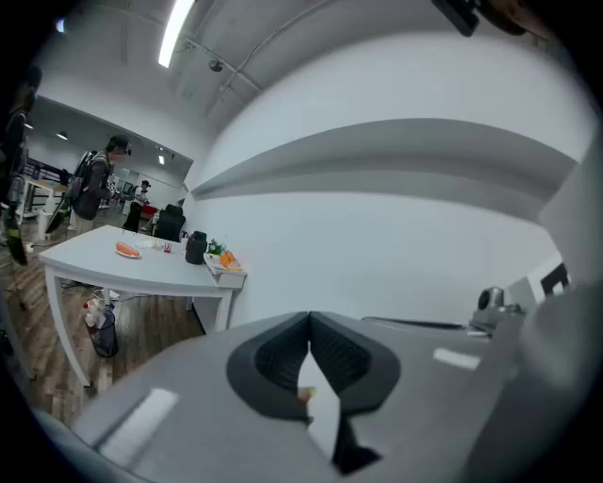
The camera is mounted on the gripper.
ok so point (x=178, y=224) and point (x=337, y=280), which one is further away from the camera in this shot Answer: point (x=178, y=224)
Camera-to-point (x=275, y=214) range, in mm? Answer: 733
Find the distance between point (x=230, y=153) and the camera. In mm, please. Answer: 1065
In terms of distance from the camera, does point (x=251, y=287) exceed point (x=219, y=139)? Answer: No
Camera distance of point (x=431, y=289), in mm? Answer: 301
